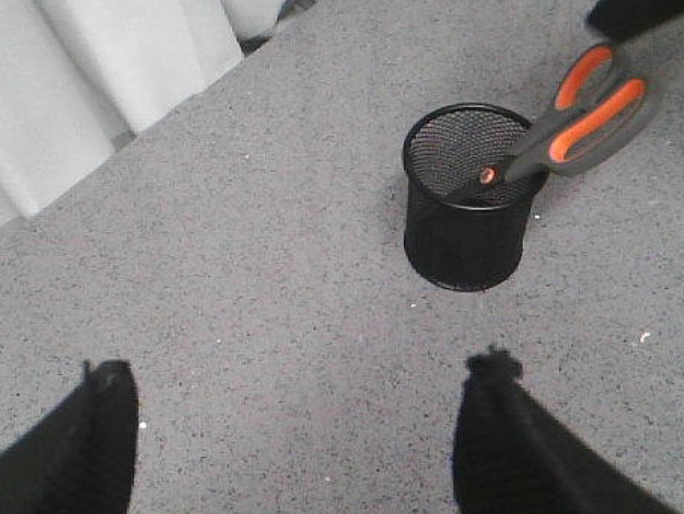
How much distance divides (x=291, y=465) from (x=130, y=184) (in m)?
0.265

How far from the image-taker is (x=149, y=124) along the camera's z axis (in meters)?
0.626

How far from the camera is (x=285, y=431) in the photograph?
467mm

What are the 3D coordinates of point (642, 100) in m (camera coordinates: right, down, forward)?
(0.157, -0.083, 0.398)

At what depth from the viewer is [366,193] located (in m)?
0.569

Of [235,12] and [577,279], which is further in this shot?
[235,12]

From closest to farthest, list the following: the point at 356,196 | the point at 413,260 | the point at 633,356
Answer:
the point at 633,356, the point at 413,260, the point at 356,196

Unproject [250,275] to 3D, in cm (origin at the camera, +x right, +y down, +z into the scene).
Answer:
(-6.6, 1.3, 53.3)

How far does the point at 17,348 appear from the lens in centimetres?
51.0

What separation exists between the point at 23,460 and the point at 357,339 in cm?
42.1

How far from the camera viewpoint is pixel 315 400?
0.477m

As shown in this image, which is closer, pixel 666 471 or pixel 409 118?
pixel 666 471

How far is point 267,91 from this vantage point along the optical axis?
638mm

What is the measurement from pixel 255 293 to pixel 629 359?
246 millimetres

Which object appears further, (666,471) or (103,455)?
(666,471)

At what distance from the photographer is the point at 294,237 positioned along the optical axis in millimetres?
550

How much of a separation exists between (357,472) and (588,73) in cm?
26.5

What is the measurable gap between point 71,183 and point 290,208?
18.3 centimetres

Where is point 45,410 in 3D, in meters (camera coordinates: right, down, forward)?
(-0.192, 0.100, 0.483)

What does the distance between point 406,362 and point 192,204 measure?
21.0 centimetres

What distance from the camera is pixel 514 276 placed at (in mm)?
519

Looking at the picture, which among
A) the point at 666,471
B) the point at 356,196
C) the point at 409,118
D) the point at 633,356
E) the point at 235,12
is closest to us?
the point at 666,471

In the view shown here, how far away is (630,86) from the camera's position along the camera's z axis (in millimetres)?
397
